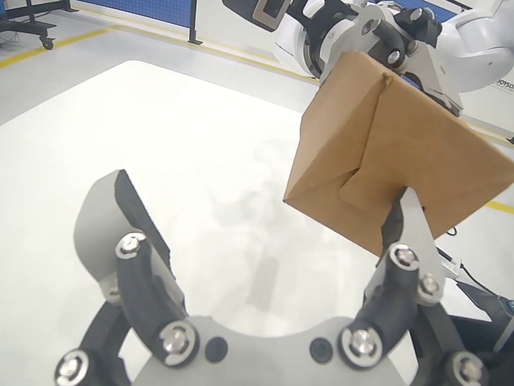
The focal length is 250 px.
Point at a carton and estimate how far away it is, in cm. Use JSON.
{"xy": [395, 158], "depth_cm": 11.0}
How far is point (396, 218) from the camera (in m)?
0.102
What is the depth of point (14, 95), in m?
1.327
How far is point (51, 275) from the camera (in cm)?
21.8
